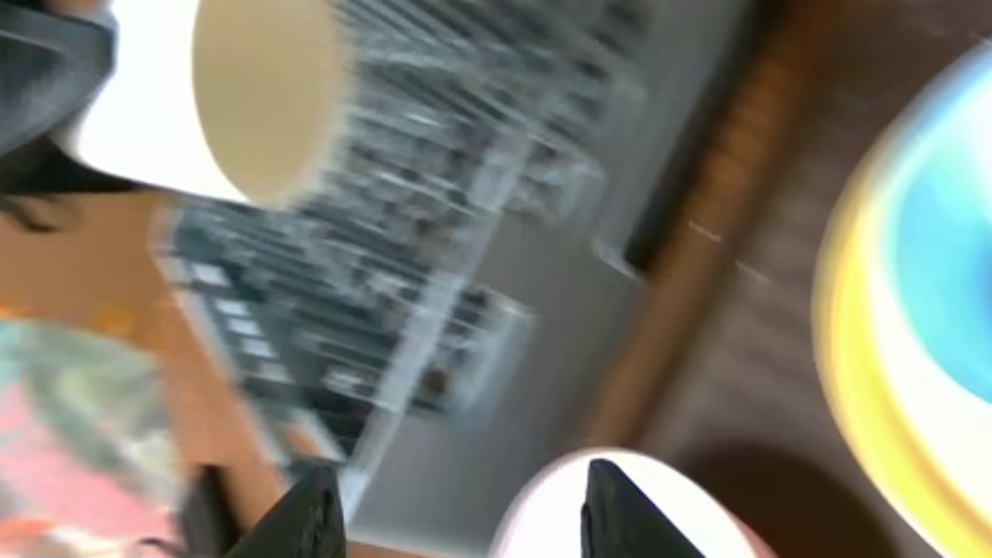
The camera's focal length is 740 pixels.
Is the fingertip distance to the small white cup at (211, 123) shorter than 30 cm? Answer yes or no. Yes.
